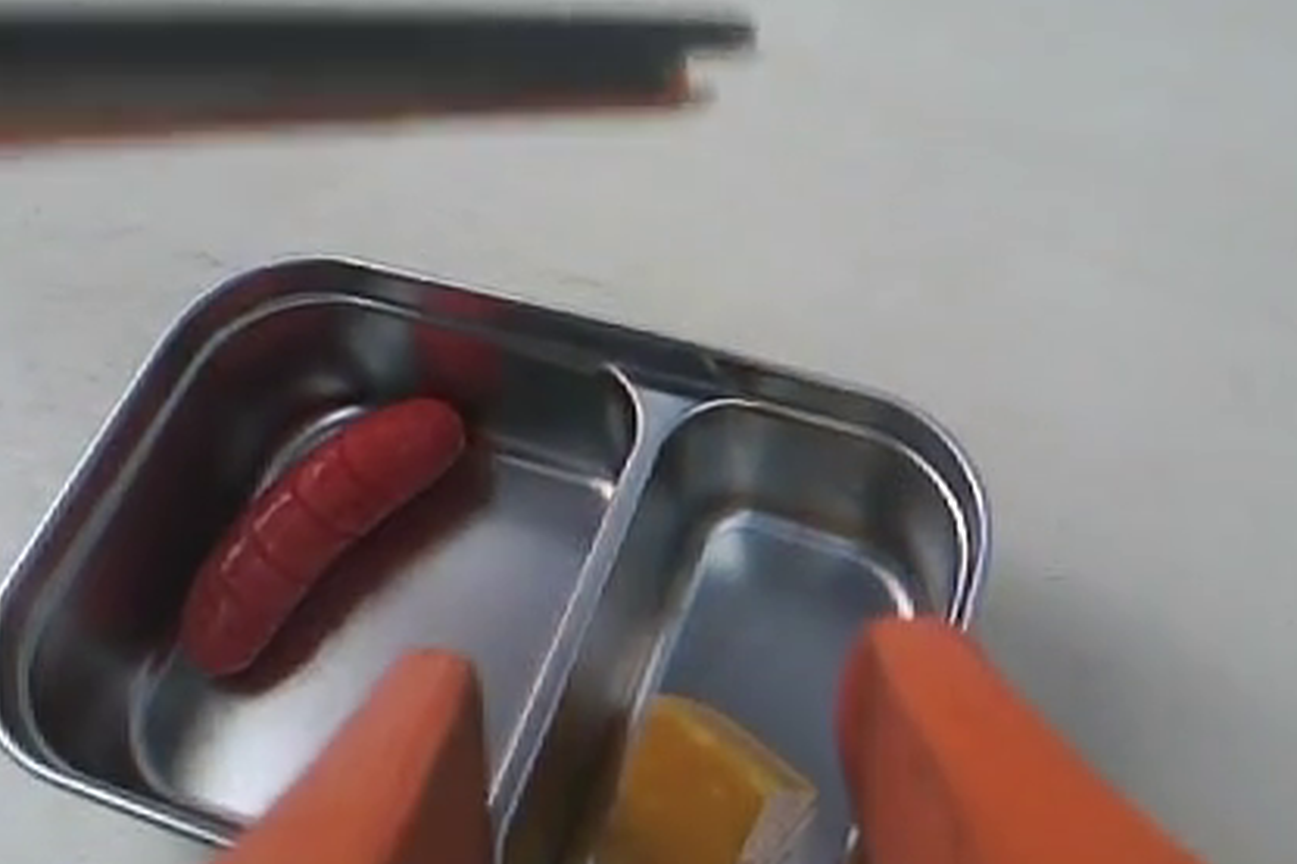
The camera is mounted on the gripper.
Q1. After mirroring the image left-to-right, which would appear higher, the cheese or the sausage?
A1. The sausage

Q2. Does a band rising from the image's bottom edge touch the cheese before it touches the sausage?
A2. Yes

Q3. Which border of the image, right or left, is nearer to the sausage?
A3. Left

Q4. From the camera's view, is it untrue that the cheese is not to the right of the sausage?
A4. Yes

